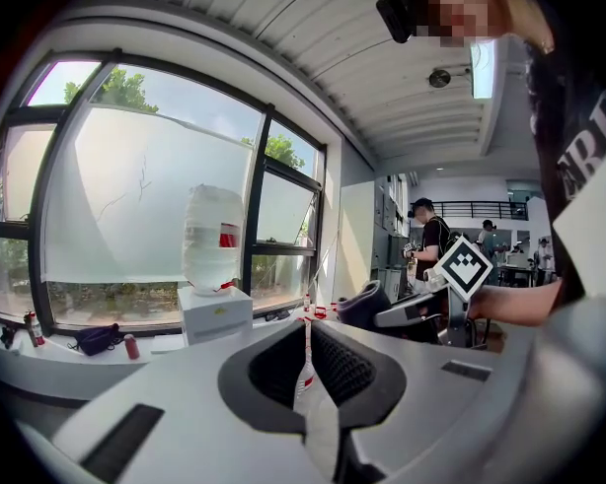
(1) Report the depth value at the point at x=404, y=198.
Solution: 5.505 m.
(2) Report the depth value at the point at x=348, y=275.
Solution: 1.567 m.
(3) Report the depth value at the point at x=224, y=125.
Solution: 1.078 m.
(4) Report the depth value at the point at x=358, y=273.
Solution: 1.487 m.
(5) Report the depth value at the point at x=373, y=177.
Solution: 2.575 m.
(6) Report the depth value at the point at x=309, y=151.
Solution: 1.878 m.
